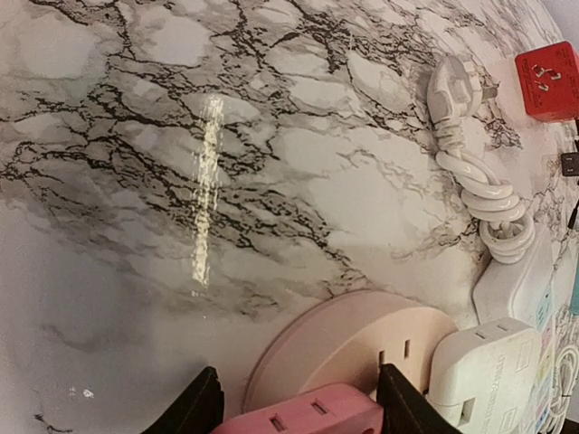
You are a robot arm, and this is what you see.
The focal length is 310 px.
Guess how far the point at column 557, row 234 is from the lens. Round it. ~26 cm
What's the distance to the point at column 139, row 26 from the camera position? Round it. ~8 cm
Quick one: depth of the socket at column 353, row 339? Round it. ~9 cm
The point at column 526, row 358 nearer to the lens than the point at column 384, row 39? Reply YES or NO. YES
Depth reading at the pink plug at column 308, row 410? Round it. ~7 cm
